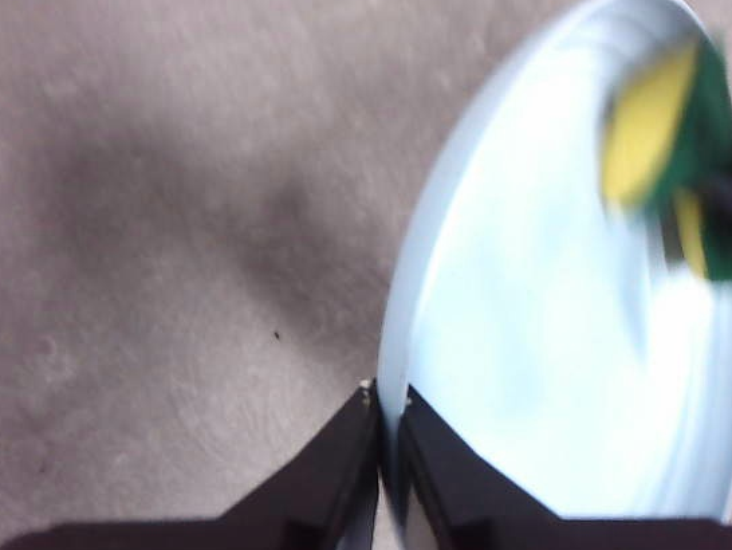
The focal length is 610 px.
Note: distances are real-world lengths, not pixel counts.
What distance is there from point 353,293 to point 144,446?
0.415ft

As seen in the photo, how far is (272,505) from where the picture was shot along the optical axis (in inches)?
3.24

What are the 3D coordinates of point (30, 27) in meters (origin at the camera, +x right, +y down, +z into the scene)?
(-0.177, -0.131, 0.330)

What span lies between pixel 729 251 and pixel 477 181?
0.108 m

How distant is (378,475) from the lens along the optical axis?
119 mm

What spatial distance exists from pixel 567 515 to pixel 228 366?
0.593 feet

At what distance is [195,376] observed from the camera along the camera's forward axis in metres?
0.302

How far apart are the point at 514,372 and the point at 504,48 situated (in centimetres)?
29.9

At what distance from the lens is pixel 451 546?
2.90 inches

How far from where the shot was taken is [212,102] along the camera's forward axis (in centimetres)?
34.1

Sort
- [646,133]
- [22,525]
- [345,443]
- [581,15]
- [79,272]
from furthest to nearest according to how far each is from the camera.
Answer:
1. [79,272]
2. [22,525]
3. [646,133]
4. [581,15]
5. [345,443]

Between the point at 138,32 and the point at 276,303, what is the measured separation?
16.9 centimetres

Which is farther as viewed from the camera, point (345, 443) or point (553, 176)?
point (553, 176)

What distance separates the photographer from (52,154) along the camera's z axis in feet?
1.033

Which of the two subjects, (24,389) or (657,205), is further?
(24,389)

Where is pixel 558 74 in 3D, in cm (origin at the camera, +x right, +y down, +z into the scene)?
(5.0, -5.2, 15.7)

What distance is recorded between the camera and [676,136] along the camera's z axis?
18.1 centimetres

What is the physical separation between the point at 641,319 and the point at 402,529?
130 mm

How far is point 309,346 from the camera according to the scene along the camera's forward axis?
0.318 m

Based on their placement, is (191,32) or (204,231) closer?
(204,231)

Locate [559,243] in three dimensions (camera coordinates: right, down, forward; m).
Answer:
(0.054, -0.009, 0.169)

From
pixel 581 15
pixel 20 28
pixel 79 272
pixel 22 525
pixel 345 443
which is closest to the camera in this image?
pixel 345 443

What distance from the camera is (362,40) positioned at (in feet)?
1.230
